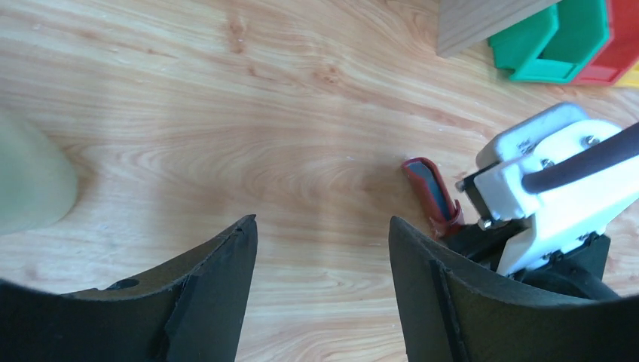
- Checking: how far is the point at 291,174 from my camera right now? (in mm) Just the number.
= 285
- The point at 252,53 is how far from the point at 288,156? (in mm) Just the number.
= 91
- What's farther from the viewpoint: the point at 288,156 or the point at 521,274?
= point at 288,156
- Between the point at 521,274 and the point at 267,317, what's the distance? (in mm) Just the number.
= 191
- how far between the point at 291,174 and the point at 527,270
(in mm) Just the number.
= 185
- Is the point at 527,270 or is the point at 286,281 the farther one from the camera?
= point at 286,281
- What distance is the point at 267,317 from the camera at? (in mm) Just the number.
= 269
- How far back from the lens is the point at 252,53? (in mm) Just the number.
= 274
